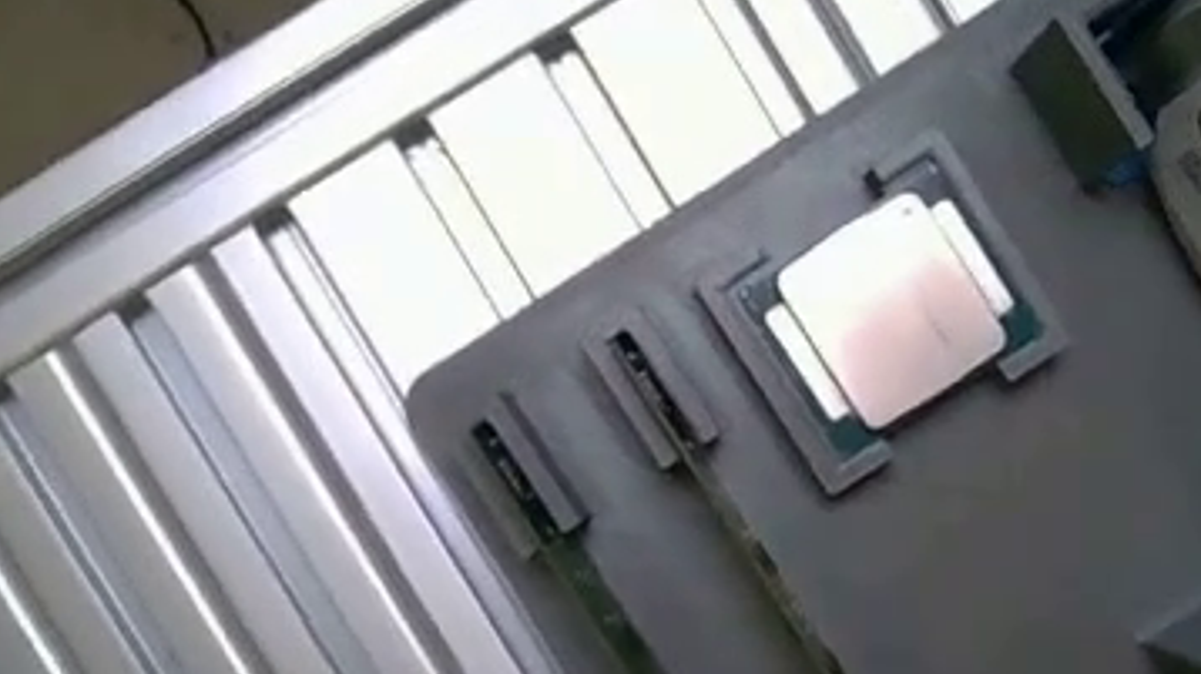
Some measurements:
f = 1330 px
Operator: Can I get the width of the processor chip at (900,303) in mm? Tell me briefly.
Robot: Probably around 48 millimeters.
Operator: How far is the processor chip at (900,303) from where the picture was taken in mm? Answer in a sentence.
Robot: The depth is 291 millimeters.
